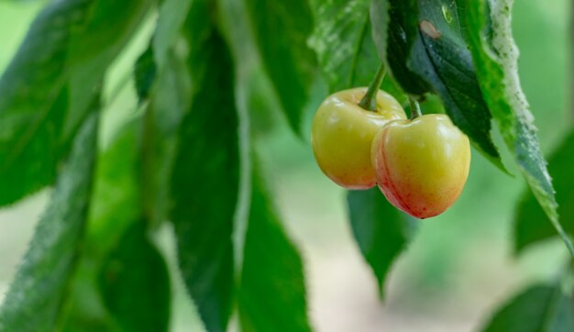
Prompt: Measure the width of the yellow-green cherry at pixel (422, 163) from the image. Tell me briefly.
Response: roughly 21mm

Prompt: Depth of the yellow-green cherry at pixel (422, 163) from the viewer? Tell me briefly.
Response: Approximately 298mm.

